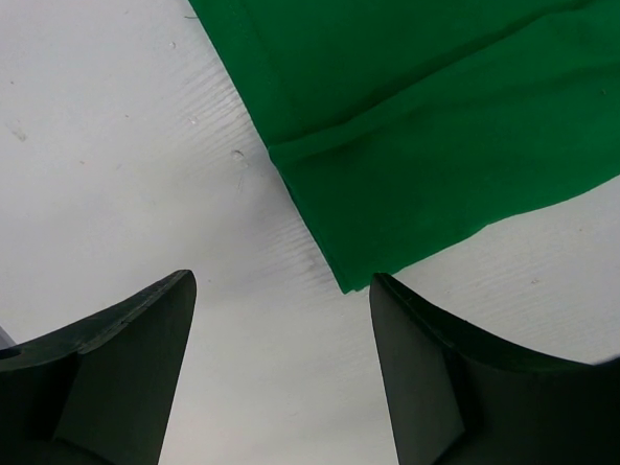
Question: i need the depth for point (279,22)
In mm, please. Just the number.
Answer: 168

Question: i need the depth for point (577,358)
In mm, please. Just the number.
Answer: 220

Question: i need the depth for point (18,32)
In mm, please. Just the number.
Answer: 179

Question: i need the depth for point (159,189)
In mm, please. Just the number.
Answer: 203

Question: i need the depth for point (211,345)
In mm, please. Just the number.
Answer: 238

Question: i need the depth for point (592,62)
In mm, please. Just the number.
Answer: 159

